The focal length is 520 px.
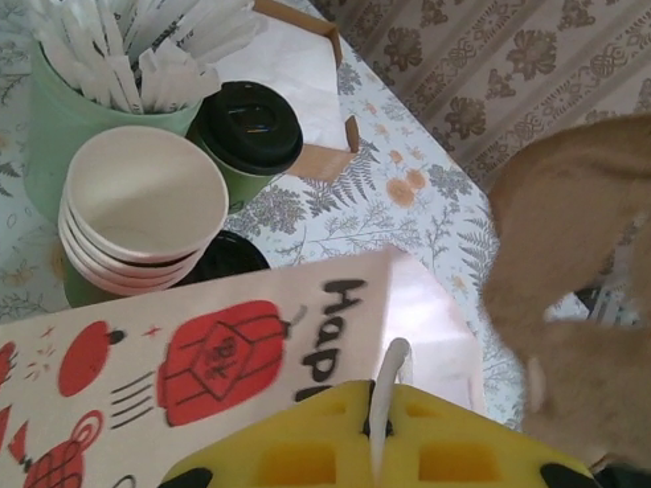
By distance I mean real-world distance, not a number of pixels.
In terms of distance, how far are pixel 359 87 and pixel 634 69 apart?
34.6 cm

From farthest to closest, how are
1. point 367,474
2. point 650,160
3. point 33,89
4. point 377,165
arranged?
point 377,165 > point 33,89 > point 650,160 > point 367,474

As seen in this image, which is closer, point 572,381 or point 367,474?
point 367,474

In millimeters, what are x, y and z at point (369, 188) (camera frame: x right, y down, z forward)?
(54, -67, 616)

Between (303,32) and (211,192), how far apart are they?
379 millimetres

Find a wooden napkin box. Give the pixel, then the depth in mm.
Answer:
[302, 66], 592 mm

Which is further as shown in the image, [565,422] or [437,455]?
[565,422]

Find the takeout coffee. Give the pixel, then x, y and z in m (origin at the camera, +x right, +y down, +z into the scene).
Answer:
[249, 130], at (-0.059, -0.089, 0.406)

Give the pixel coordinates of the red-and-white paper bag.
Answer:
(189, 372)

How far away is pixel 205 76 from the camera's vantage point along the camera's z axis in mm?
282

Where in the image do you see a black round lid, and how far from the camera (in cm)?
(222, 255), 45.7 cm

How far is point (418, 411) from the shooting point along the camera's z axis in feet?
0.265

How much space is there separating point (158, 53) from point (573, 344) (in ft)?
0.818

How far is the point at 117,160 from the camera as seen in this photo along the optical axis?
0.323 meters

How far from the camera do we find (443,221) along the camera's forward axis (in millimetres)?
653

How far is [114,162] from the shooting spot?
32.2 cm

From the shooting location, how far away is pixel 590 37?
1.956 feet

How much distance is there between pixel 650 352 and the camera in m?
0.091

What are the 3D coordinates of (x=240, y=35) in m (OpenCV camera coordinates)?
(-0.054, -0.134, 0.327)

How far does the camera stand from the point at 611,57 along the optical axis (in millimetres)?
593

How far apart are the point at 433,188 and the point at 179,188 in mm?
412
